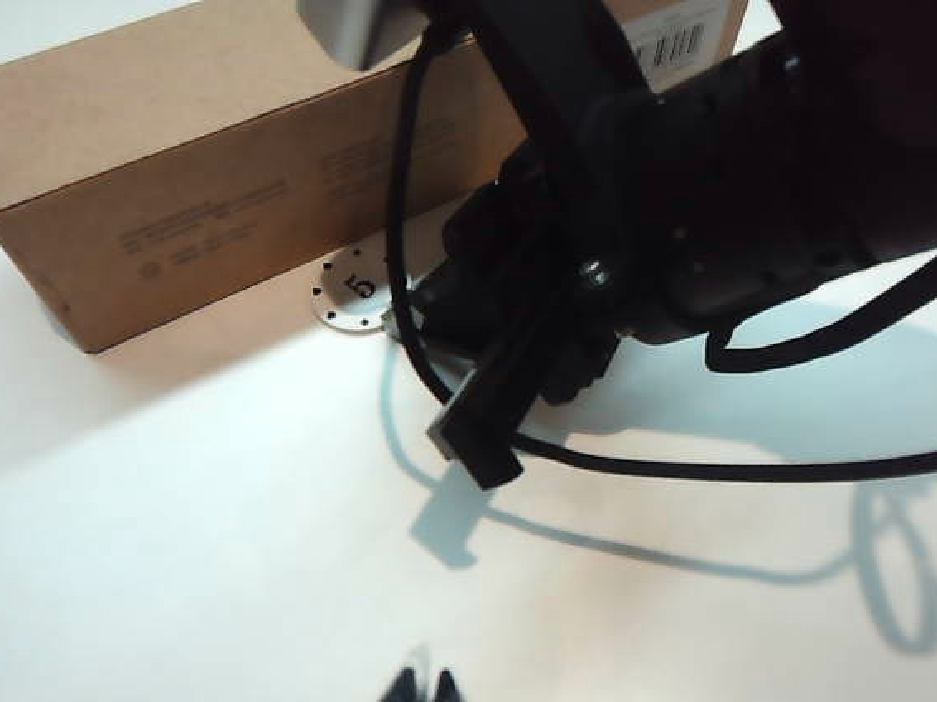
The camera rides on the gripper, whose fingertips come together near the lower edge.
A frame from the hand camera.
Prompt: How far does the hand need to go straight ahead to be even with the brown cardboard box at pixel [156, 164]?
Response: approximately 16.1 centimeters

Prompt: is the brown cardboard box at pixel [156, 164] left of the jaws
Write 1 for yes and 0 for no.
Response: 1

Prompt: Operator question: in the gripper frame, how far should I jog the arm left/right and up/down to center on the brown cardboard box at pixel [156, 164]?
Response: 9.2 centimeters to the left and 3.2 centimeters up

